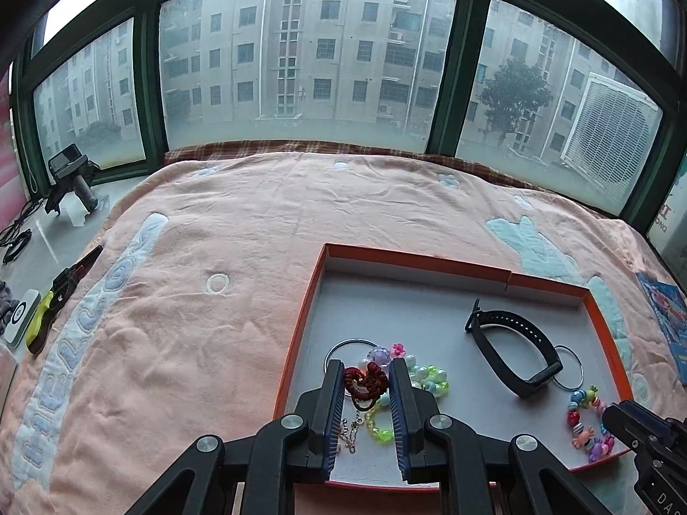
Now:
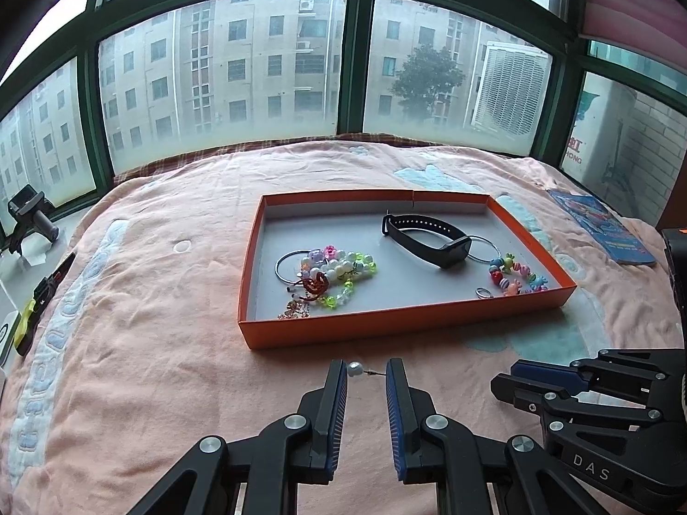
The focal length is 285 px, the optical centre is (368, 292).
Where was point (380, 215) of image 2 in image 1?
[466, 298]
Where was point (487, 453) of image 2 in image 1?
on the gripper
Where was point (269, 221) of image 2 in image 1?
[328, 276]
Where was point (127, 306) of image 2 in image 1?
[143, 354]
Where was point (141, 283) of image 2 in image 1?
[162, 326]
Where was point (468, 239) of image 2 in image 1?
[559, 365]
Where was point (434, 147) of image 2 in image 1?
[530, 190]
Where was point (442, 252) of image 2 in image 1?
[528, 386]
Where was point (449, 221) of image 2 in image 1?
[541, 322]
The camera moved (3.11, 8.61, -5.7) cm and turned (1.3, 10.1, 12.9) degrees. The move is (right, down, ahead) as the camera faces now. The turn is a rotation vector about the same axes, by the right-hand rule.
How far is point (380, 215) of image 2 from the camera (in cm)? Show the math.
Match in image 1: (466, 298)
Lens distortion: small
With the camera's turn undone = (466, 298) rotated by (-1.3, -10.1, -12.9) degrees = (413, 288)
Shift in y = 288 - 215 = 73 px
Pixels from centre = 288 - 292 = -4 px
Depth = (focal length * move down - pixels from centre * move ahead) / shift = (285 * 8.61 - (-4) * (-5.7)) / 73 = (2453.85 - 22.8) / 73 = 2431.05 / 73 = 33.3 cm
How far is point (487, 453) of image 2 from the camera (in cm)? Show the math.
Match in image 1: it moves with the camera, so can't triangulate
Depth by eye ≈ 6.6 cm
